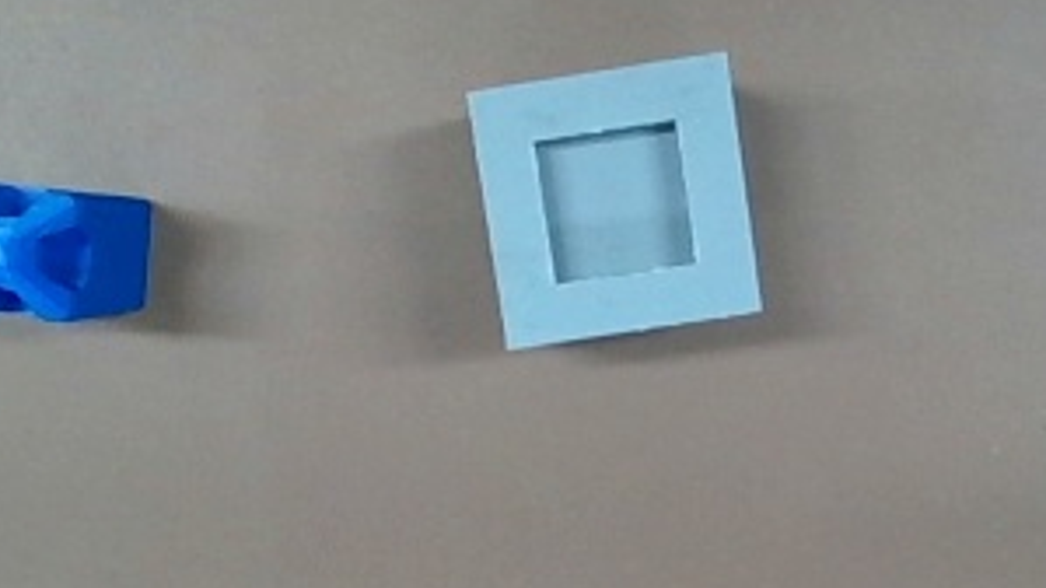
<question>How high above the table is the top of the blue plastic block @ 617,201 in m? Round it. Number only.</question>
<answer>0.08</answer>
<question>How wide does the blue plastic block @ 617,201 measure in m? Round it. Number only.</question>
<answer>0.09</answer>
